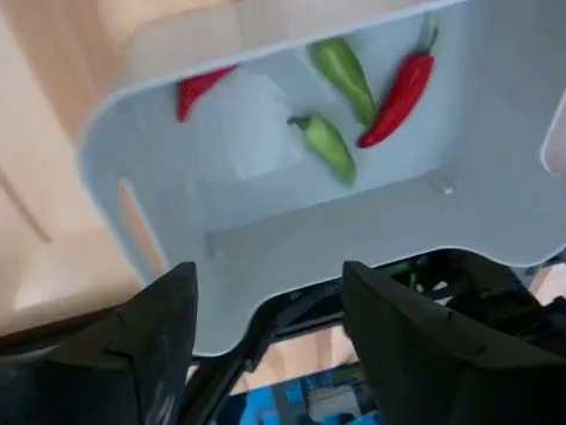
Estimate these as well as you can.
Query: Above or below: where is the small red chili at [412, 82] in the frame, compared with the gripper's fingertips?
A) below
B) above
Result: B) above
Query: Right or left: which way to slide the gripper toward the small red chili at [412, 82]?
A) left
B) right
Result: B) right
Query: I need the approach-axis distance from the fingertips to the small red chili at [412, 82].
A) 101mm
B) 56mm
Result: A) 101mm
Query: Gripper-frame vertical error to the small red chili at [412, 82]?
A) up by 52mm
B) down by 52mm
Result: A) up by 52mm
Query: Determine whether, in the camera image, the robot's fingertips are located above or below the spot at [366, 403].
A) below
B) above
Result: B) above
